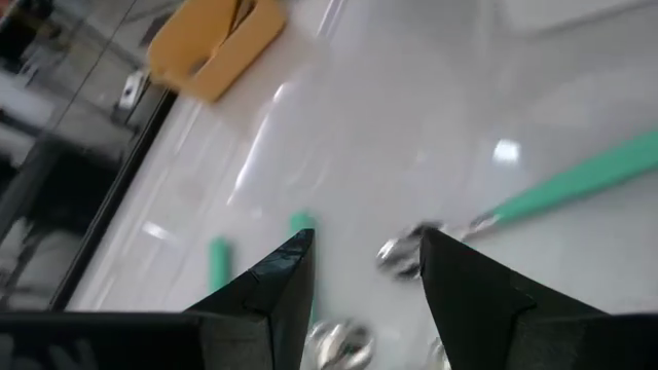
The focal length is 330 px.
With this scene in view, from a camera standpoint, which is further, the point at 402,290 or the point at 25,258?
the point at 25,258

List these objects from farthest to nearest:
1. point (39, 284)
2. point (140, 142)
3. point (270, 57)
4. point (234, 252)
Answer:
point (39, 284)
point (140, 142)
point (270, 57)
point (234, 252)

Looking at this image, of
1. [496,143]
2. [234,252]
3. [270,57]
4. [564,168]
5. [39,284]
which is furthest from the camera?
[39,284]

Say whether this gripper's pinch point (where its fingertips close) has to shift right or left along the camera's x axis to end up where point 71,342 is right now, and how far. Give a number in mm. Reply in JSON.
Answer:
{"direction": "left", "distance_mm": 39}

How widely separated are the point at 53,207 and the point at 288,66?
2.348 meters

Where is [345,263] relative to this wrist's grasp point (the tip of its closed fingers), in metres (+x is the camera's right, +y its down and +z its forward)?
(0.001, 0.042, 0.160)

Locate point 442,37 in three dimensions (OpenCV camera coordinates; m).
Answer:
(0.106, -0.144, 0.317)

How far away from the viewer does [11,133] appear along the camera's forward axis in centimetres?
220.0

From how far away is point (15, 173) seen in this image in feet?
7.037

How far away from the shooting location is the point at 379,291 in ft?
0.802

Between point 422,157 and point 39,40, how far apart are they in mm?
3066

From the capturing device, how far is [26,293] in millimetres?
2490

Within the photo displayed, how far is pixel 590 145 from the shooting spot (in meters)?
0.211

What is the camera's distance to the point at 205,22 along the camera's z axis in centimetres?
51.5

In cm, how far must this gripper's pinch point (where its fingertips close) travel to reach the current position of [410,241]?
14.8

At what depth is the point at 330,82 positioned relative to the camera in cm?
37.7

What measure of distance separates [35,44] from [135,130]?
2.576 feet

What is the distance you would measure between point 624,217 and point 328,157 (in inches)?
8.91

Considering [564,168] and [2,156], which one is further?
[2,156]

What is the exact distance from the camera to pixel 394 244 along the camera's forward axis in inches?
10.02

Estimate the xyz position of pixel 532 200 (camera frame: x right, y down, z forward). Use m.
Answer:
(0.128, 0.008, 0.211)

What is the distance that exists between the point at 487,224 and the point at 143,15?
4610 millimetres

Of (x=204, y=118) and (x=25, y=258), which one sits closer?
(x=204, y=118)

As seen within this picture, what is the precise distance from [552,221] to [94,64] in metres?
3.816

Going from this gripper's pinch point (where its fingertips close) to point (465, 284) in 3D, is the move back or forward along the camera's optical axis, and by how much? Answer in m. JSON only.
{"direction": "back", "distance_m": 0.036}

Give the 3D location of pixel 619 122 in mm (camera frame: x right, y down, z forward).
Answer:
(183, -41, 209)

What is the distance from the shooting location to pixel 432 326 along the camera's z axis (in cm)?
21.6
